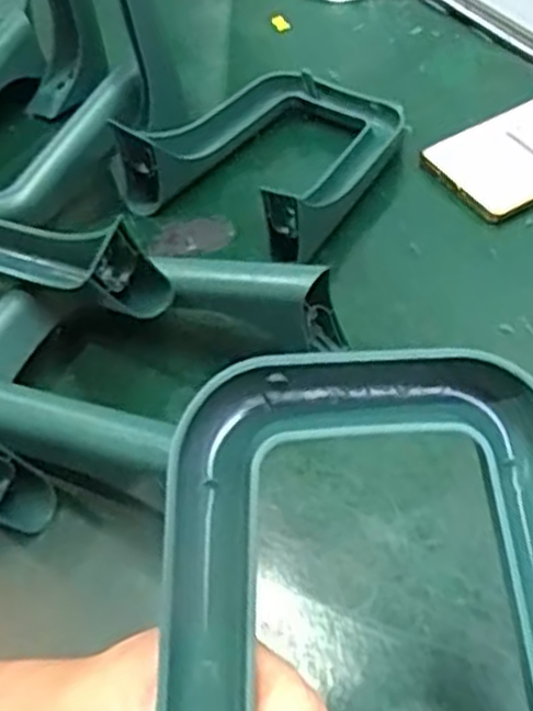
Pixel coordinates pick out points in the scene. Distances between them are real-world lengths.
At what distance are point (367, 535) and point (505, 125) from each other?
11.57 inches

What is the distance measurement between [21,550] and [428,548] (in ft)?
0.557

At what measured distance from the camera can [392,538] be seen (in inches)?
14.20

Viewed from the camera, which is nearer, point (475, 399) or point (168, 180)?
point (475, 399)

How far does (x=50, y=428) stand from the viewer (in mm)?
366

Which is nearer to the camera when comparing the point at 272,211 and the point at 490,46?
the point at 272,211

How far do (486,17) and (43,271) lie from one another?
0.424 meters

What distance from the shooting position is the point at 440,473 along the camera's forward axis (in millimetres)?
378

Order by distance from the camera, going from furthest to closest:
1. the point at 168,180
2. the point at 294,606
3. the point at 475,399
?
the point at 168,180
the point at 294,606
the point at 475,399

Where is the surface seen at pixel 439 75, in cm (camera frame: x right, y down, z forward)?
(12.4, -20.2, 58.2)

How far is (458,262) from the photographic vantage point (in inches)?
18.50

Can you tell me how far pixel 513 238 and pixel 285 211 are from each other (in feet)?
0.452

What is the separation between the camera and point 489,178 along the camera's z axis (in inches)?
19.51

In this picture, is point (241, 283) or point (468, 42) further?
point (468, 42)

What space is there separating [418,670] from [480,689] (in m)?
0.024

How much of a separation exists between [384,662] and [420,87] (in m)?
0.397

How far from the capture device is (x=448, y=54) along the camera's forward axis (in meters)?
0.598

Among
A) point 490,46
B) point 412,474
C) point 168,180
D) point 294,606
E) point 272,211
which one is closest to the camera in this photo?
point 294,606

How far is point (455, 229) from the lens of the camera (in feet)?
1.614

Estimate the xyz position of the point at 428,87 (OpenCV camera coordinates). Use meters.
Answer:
(0.115, -0.190, 0.575)

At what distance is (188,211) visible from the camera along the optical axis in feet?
1.672

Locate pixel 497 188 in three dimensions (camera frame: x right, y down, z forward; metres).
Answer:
(0.139, -0.101, 0.492)

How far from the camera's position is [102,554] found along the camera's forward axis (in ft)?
1.234
